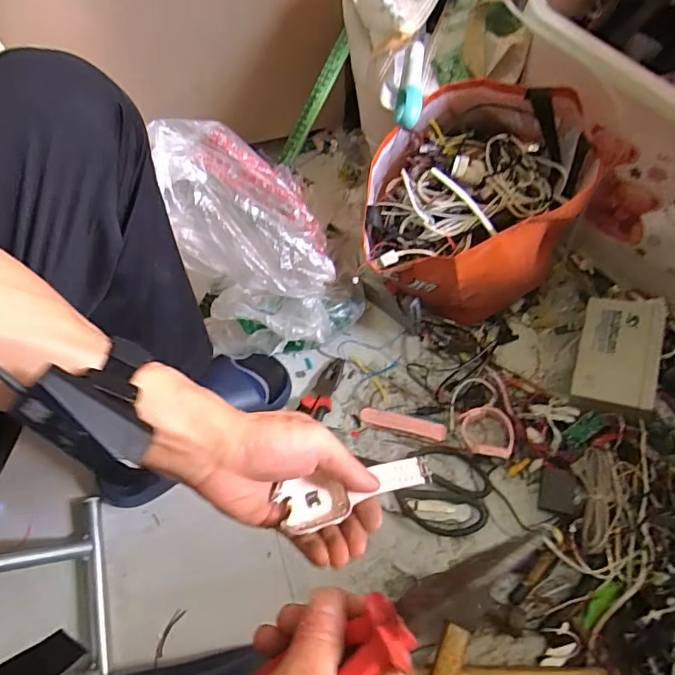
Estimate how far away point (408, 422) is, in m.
0.691
